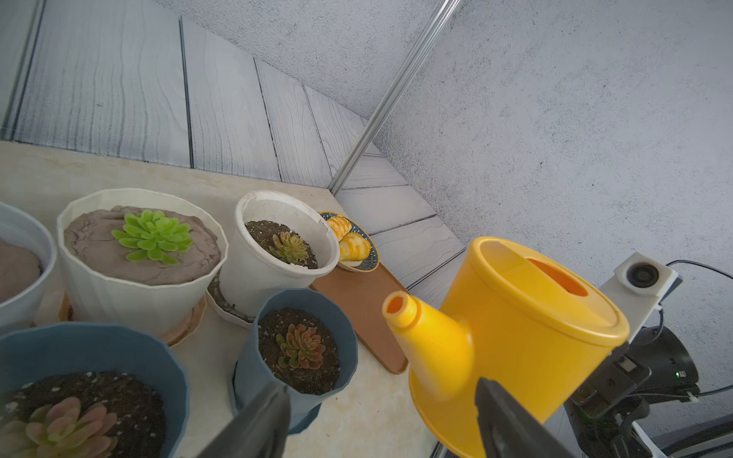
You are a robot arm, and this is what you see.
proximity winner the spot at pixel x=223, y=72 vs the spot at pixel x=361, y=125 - the spot at pixel x=223, y=72
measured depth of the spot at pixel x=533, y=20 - 0.592m
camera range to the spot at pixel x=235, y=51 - 0.480m
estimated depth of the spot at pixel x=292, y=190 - 0.744m
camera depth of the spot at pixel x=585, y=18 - 0.542m
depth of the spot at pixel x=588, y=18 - 0.538m
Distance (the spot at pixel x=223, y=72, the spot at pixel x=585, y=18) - 0.747m
